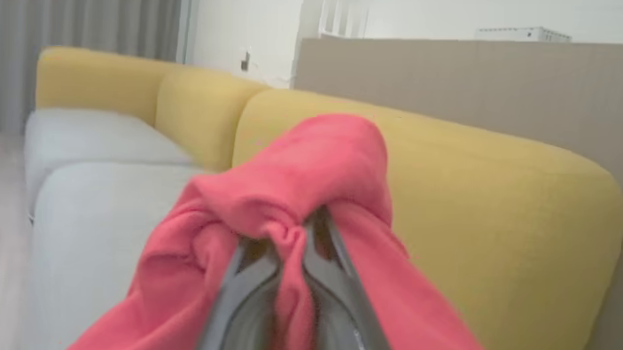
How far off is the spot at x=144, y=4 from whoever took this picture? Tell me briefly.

The spot at x=144, y=4 is at a depth of 322 centimeters.

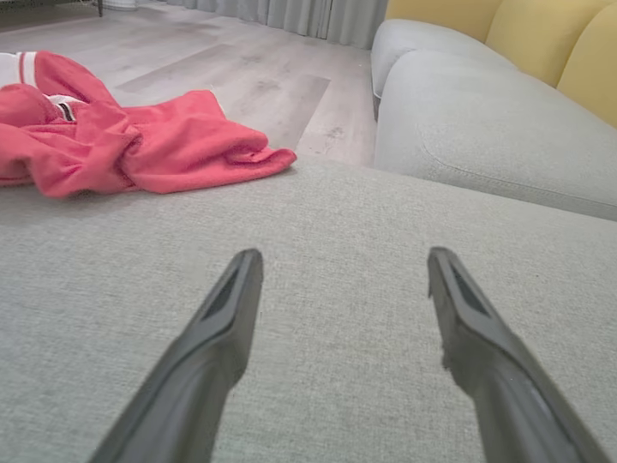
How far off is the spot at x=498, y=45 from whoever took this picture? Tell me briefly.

The spot at x=498, y=45 is at a depth of 218 centimeters.

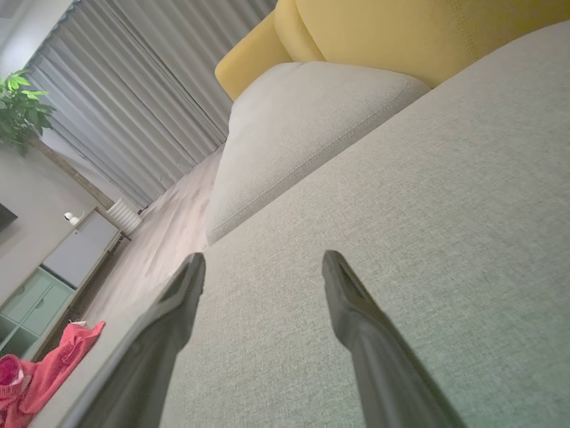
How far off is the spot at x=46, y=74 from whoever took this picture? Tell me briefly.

The spot at x=46, y=74 is at a depth of 318 centimeters.

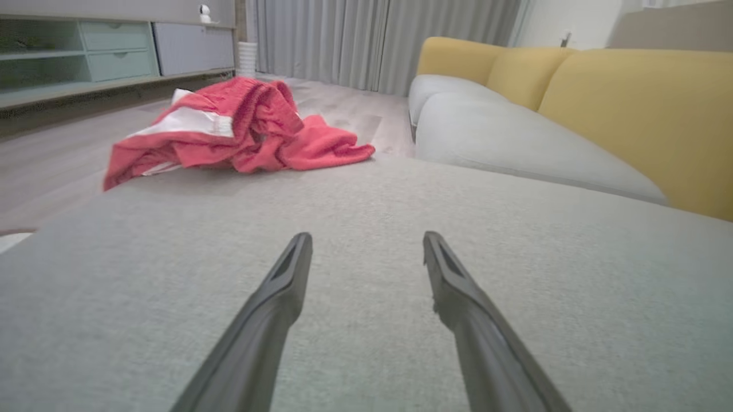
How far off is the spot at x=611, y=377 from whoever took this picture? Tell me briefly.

The spot at x=611, y=377 is at a depth of 17 centimeters.

